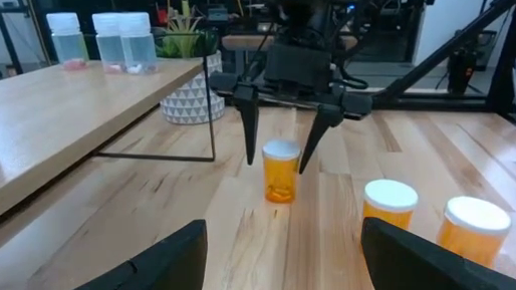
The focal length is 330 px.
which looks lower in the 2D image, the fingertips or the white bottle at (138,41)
the fingertips
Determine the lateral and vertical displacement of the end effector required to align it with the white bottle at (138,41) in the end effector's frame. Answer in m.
0.137 m left, then 0.074 m up
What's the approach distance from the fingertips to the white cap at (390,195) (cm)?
16.5 cm
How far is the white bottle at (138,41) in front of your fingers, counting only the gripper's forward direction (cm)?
28.2 cm
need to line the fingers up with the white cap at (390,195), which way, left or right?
right
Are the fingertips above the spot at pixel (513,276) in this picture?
yes
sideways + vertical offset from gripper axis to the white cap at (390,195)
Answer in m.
0.108 m right, then 0.056 m down
